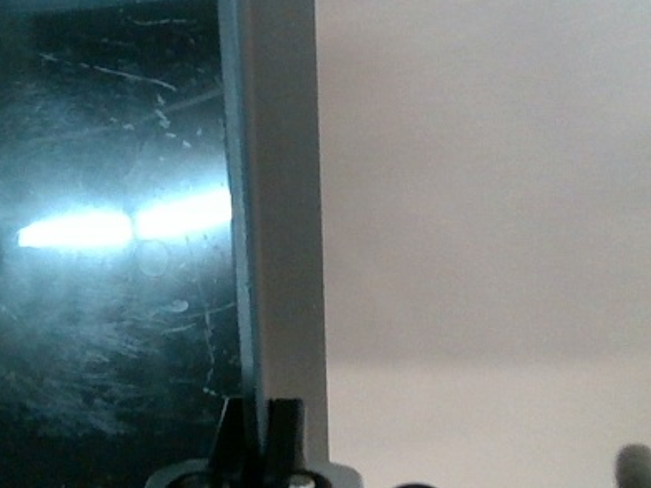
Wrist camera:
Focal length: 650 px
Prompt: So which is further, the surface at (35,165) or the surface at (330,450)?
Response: the surface at (330,450)

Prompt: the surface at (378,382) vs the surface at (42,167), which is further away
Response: the surface at (378,382)

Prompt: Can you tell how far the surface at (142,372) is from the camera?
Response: 26.8 centimetres

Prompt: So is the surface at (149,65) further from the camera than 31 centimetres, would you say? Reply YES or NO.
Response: NO

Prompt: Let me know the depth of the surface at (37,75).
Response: 24.5 centimetres

